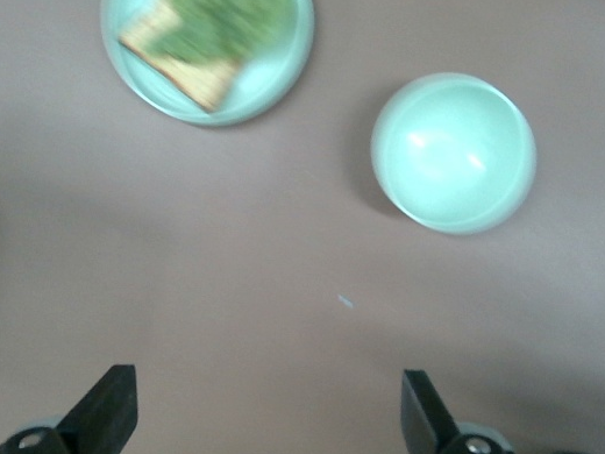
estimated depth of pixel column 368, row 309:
18 inches
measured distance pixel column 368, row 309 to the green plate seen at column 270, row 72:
10 inches
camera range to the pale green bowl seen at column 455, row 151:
17 inches
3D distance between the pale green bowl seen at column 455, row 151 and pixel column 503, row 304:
6 inches
